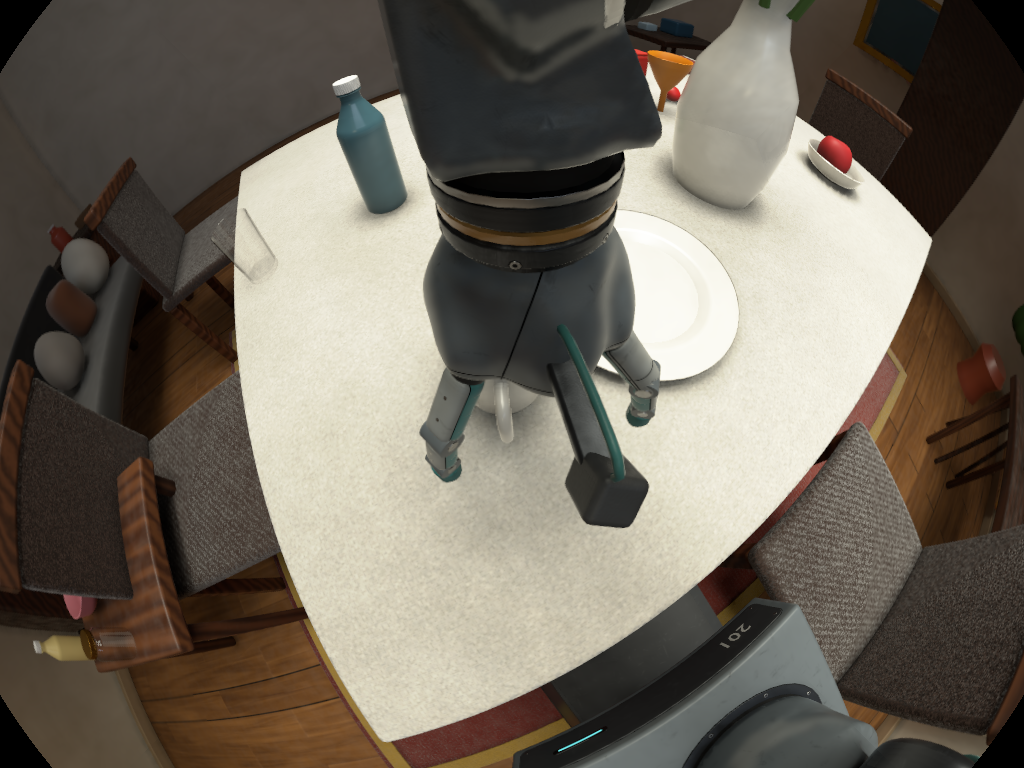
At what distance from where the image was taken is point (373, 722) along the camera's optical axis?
0.22 metres

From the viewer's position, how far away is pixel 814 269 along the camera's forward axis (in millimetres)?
420

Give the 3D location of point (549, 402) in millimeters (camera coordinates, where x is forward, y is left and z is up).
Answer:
(353, -37, -18)

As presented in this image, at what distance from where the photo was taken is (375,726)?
0.22 meters

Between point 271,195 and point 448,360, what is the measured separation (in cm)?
75.0

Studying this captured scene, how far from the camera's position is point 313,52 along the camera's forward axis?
1.80m

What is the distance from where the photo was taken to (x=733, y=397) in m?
0.34

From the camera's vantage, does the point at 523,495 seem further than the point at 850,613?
No

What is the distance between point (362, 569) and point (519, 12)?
37.5cm

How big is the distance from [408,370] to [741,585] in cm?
117.5

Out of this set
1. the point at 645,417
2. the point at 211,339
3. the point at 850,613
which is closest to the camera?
the point at 645,417

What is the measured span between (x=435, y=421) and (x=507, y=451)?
17.1 cm

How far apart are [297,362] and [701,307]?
493 mm

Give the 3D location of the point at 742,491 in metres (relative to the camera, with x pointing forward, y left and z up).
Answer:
(0.302, -0.233, -0.109)

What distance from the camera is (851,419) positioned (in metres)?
1.05

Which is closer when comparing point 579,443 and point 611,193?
point 611,193

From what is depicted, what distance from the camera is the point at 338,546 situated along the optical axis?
0.988 feet

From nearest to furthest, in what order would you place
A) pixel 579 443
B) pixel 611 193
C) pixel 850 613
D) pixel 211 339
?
pixel 611 193
pixel 579 443
pixel 850 613
pixel 211 339

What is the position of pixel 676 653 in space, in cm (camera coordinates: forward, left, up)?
(62.2, -38.8, -63.5)

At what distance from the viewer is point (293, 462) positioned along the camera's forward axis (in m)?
0.34

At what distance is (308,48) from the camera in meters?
1.74

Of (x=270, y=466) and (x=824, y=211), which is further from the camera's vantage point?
(x=824, y=211)

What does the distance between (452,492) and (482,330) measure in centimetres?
23.3
